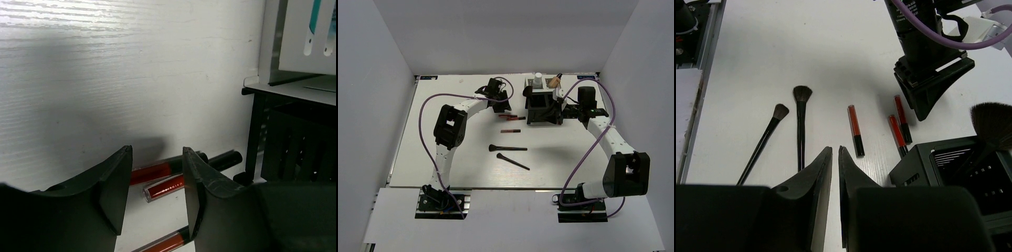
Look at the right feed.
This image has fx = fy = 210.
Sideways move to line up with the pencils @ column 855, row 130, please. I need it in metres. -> 0.027 to the right
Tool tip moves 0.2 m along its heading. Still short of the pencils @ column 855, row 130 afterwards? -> no
